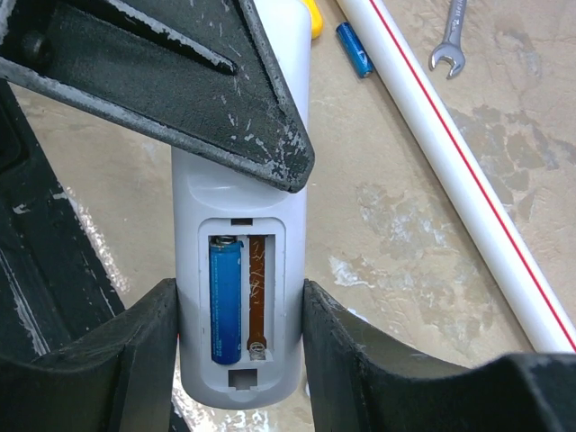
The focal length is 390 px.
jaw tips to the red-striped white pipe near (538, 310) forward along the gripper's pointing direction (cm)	3.9
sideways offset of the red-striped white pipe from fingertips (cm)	17.9 to the right
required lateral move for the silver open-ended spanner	right
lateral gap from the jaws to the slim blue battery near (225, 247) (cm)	0.5 to the left
